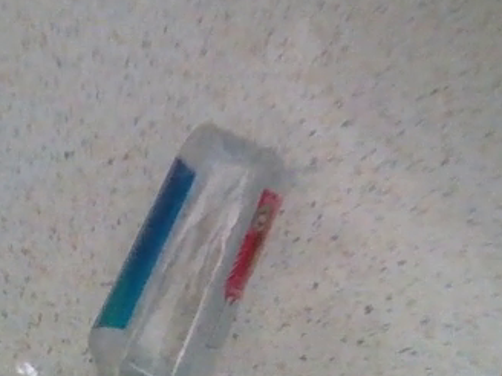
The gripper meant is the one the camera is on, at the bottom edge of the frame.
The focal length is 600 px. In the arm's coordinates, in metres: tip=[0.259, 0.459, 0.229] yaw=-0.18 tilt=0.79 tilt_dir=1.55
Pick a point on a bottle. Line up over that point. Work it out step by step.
Bottle: at (159, 332)
Spot straight below the gripper: (282, 341)
Error right in the image ≈ -0.051 m
Error up in the image ≈ 0.005 m
Image right, in the arm's axes = (cos(yaw), sin(yaw)) = (cos(-0.18), sin(-0.18)) = (0.984, -0.179)
Image up, in the arm's axes = (-sin(yaw), cos(yaw)) = (0.179, 0.984)
Move = error right · image right + error up · image up = -0.051 · (0.984, -0.179) + 0.005 · (0.179, 0.984) = (-0.049, 0.014) m
New position = tip + move = (0.259, 0.459) + (-0.049, 0.014) = (0.210, 0.473) m
Distance to move = √((-0.049)² + 0.014²) = 0.051 m
Lined up to begin with (within 0.02 m)? 0.051 ≥ 0.02, so no
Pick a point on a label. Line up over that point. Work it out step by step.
Label: at (268, 208)
Spot straight below the gripper: (282, 341)
Error right in the image ≈ -0.002 m
Error up in the image ≈ 0.060 m
Image right, in the arm's axes = (cos(yaw), sin(yaw)) = (cos(-0.18), sin(-0.18)) = (0.984, -0.179)
Image up, in the arm's axes = (-sin(yaw), cos(yaw)) = (0.179, 0.984)
Move = error right · image right + error up · image up = -0.002 · (0.984, -0.179) + 0.060 · (0.179, 0.984) = (0.009, 0.059) m
New position = tip + move = (0.259, 0.459) + (0.009, 0.059) = (0.268, 0.518) m
Distance to move = √(0.009² + 0.059²) = 0.060 m
Lined up to begin with (within 0.02 m)? 0.060 ≥ 0.02, so no
